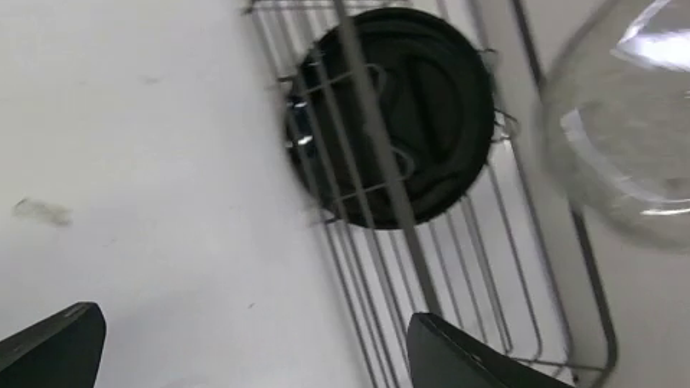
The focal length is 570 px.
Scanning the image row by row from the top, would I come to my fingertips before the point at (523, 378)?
Yes.
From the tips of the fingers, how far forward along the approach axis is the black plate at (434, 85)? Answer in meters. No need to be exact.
Around 0.25m.
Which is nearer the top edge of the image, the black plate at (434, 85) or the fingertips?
The black plate at (434, 85).
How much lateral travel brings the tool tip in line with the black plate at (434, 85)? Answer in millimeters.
110mm to the right.
